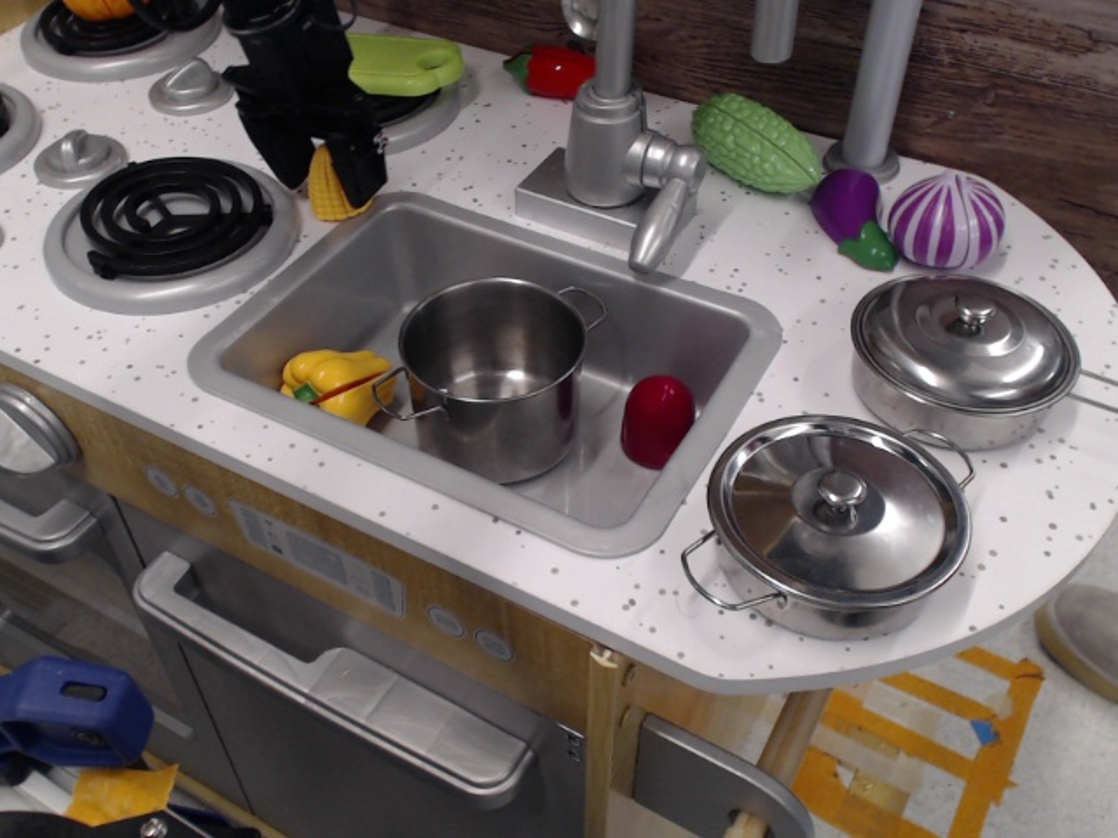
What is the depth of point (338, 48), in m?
0.552
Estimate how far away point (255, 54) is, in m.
0.531
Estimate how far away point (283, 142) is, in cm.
59.4
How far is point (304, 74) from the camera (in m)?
0.538
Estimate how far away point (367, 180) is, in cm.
58.4
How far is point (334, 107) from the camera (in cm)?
53.7
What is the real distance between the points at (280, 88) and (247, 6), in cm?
4.6
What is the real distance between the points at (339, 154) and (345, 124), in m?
0.016
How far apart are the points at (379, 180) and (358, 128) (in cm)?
4.6
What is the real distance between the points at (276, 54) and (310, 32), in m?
0.023
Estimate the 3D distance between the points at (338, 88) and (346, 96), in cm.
1.0
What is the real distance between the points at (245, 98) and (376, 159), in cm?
7.7
